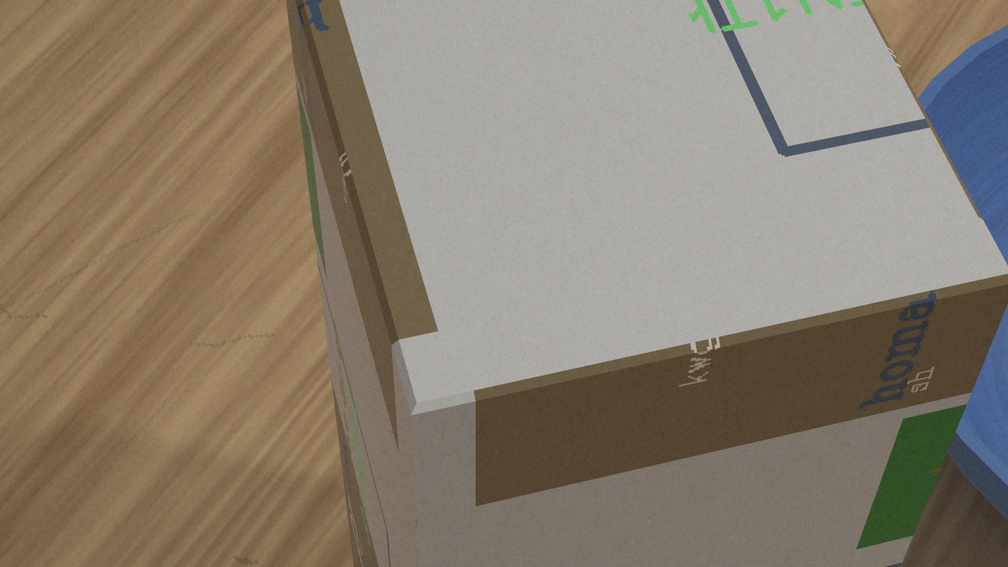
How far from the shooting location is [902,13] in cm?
48.7

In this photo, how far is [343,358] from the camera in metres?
0.261

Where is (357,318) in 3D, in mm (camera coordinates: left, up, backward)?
(18, -4, -223)

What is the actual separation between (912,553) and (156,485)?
0.544 ft

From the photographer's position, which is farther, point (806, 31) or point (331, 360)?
point (331, 360)

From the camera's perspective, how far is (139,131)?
0.459 metres

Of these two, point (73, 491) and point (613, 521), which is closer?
point (613, 521)

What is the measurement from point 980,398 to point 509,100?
22.7 centimetres

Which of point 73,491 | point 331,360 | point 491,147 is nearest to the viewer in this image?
point 491,147

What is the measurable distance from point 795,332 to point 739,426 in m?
0.017

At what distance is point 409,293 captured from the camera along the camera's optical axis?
0.190 meters

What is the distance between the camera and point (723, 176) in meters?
0.199

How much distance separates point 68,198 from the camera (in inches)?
17.54

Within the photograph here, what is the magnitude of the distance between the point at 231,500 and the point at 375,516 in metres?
0.139

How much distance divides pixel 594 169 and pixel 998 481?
0.177 metres

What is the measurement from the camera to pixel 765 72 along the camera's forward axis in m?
0.209

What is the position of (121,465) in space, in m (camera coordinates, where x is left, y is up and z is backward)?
(0.085, -0.041, -0.401)

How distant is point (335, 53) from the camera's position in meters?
0.210

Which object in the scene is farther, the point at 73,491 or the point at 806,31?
the point at 73,491

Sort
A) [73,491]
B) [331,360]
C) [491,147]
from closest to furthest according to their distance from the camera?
[491,147] → [331,360] → [73,491]

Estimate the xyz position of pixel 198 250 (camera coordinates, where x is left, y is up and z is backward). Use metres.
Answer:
(0.074, 0.008, -0.437)

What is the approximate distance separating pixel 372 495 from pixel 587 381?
8.2cm

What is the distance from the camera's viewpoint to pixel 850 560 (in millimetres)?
239
